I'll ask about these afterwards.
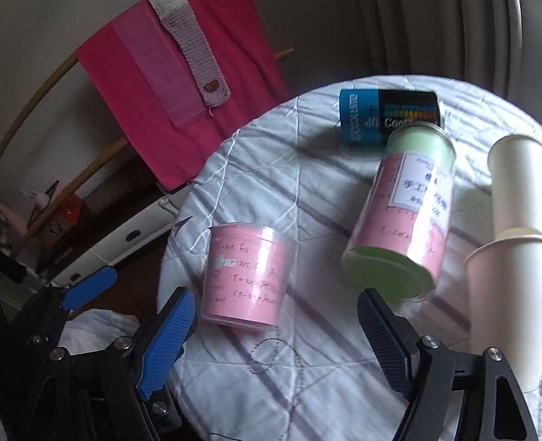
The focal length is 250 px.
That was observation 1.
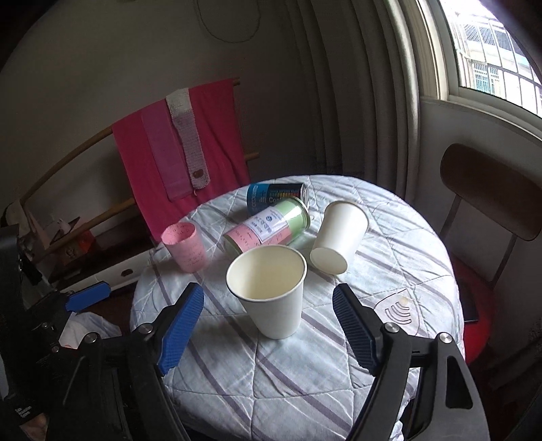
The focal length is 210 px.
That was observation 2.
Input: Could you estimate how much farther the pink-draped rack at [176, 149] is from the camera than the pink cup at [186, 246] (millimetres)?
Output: roughly 690 millimeters
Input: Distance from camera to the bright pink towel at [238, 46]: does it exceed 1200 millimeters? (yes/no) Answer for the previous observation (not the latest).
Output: no
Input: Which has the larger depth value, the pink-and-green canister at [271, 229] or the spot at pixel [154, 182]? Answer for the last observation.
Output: the spot at pixel [154, 182]
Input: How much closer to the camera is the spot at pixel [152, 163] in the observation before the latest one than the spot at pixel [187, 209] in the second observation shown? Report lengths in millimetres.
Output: 171 millimeters
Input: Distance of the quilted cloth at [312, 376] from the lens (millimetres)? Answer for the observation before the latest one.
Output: roughly 153 millimeters
